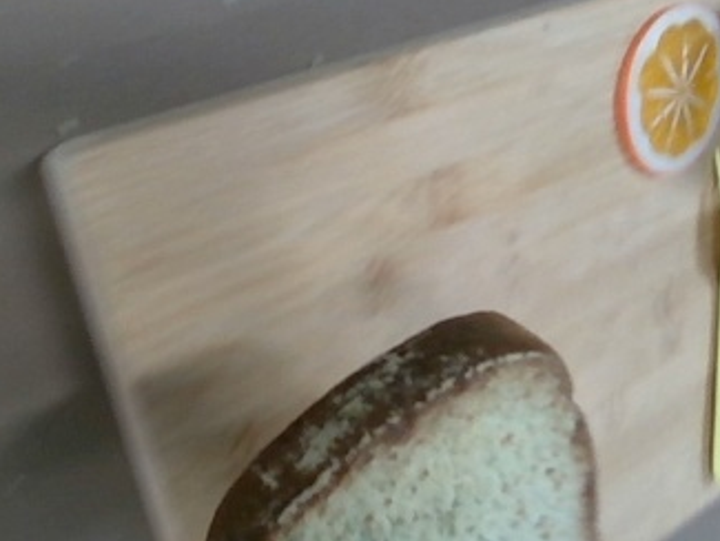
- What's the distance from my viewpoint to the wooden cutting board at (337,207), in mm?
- About 242mm
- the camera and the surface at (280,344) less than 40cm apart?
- Yes
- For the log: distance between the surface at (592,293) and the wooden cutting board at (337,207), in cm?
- About 11.8cm
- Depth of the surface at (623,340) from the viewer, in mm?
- About 331mm
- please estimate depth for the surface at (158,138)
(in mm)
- About 209mm
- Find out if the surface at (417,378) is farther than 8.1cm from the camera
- Yes
